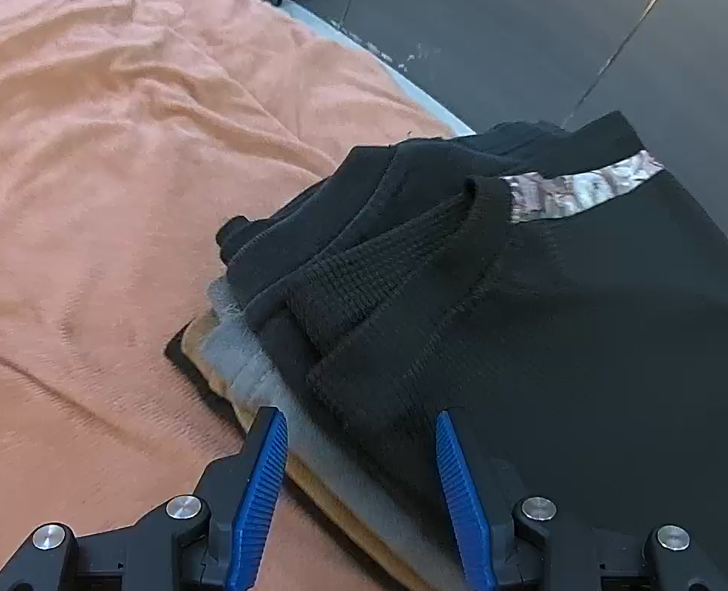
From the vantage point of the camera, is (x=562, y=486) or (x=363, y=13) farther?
(x=363, y=13)

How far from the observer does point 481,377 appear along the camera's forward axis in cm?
14.1

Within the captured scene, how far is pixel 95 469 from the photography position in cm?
14.3

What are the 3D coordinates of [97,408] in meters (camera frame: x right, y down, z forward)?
(-0.103, 0.044, 0.155)

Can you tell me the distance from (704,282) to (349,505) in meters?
0.209

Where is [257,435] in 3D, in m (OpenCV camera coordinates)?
(-0.024, 0.032, 0.101)

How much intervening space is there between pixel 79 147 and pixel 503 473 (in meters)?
0.255

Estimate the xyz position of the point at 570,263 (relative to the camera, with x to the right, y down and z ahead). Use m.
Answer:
(0.083, -0.013, 0.174)

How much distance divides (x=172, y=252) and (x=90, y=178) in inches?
2.69

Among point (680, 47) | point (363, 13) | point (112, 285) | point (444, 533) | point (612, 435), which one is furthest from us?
point (363, 13)

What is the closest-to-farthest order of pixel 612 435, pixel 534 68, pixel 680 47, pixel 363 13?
pixel 612 435 < pixel 680 47 < pixel 534 68 < pixel 363 13

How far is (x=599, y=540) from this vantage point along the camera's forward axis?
0.228 ft

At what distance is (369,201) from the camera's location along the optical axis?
0.534ft

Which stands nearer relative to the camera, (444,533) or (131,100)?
(444,533)

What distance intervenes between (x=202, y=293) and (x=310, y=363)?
0.283 ft

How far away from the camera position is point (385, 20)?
44.79 inches

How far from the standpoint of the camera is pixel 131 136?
0.752ft

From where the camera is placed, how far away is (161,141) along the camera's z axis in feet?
0.769

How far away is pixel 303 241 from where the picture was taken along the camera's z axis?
0.152 meters

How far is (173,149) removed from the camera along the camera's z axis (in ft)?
0.767

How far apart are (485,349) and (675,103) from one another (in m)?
1.009

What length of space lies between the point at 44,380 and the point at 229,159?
0.152 meters
